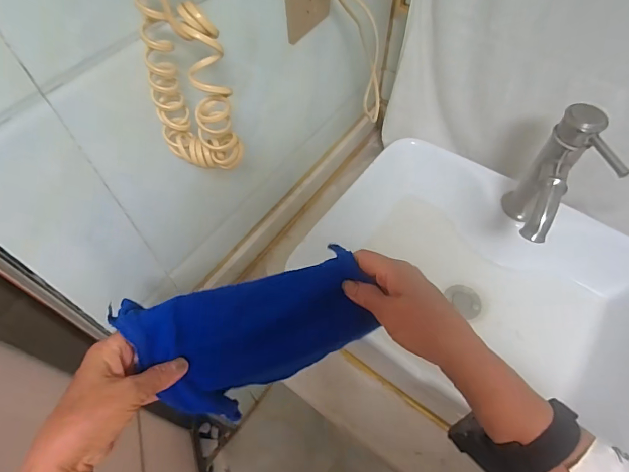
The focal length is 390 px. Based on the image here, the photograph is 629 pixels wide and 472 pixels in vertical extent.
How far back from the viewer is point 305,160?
71.8 centimetres

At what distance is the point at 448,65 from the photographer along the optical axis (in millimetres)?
661

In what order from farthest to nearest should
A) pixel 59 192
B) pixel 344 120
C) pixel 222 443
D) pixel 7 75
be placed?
pixel 222 443 → pixel 344 120 → pixel 59 192 → pixel 7 75

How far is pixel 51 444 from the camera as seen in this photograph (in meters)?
0.274

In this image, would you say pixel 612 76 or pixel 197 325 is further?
pixel 612 76

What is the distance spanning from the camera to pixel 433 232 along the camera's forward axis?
0.685 m

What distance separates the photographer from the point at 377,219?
0.682 metres

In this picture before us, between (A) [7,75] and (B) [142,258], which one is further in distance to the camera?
(B) [142,258]

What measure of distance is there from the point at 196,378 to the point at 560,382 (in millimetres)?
503

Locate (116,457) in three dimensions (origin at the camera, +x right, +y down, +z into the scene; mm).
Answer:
(-348, 389, 690)

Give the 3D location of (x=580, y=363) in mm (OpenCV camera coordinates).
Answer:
(384, 185, 568)

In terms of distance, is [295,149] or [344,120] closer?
[295,149]

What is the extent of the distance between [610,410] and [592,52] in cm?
46.2

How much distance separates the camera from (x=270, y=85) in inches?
20.68

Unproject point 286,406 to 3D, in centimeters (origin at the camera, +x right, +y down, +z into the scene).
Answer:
(-9.2, 55.1, 126.9)

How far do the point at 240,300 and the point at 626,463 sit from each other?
0.330 m

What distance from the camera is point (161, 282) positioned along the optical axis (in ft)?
1.767

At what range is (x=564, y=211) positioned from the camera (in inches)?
25.48

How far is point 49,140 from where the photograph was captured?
0.317m

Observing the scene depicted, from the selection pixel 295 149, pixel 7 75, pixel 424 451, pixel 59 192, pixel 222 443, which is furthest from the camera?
pixel 222 443

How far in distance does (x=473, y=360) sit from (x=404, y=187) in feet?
1.414

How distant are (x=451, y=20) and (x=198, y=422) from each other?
123.8cm

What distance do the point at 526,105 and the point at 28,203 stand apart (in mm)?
666
